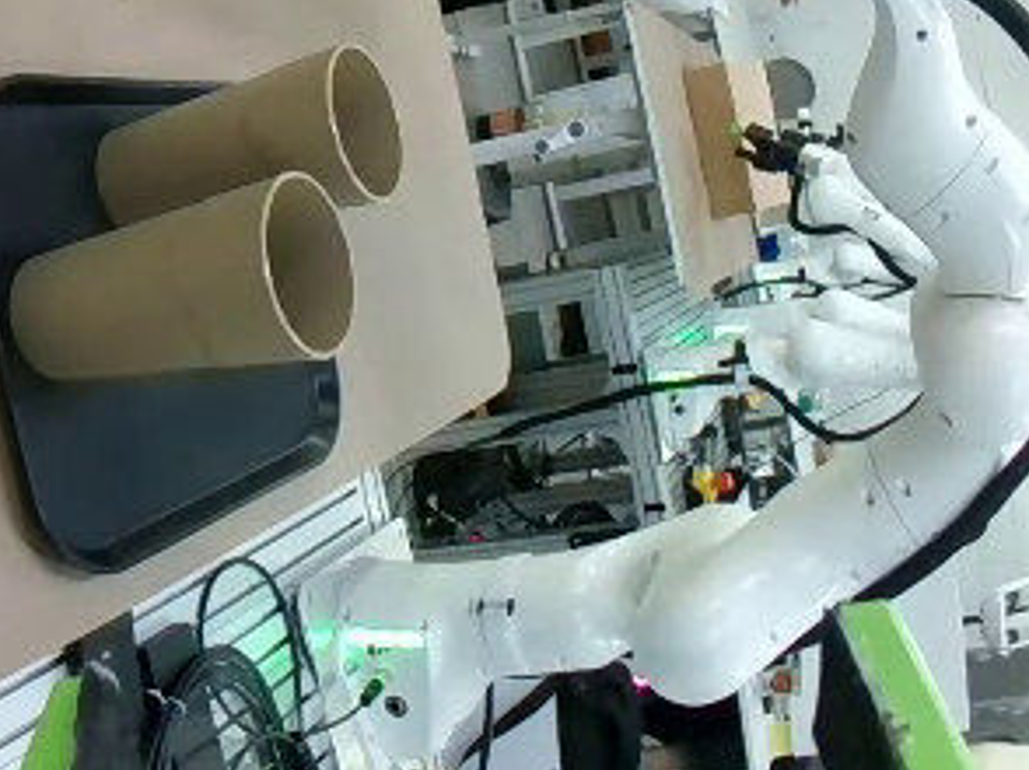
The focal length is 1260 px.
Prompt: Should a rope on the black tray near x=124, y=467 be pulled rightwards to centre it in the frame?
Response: yes

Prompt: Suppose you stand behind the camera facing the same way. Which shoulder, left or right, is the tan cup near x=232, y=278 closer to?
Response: left

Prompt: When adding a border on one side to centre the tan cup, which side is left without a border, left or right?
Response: right

